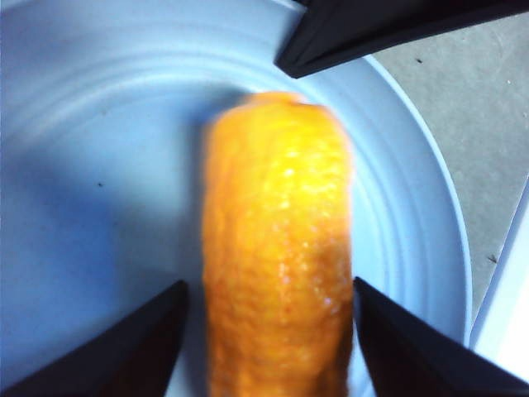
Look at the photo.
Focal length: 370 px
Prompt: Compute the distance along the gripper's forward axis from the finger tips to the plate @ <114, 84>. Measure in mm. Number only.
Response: 30

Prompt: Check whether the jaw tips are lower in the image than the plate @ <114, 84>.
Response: yes

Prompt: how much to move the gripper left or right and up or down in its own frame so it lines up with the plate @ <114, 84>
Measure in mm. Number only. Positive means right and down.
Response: -55, -62

